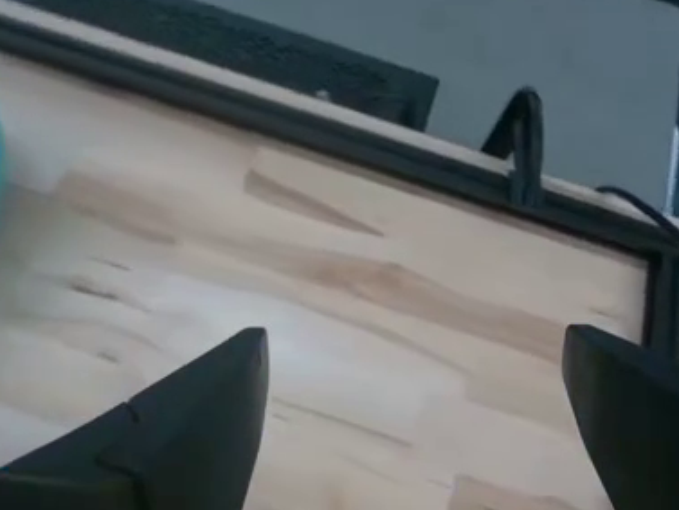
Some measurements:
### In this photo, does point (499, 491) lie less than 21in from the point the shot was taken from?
Yes.

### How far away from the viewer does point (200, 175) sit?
~16.2in.

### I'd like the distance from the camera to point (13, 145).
~16.1in.

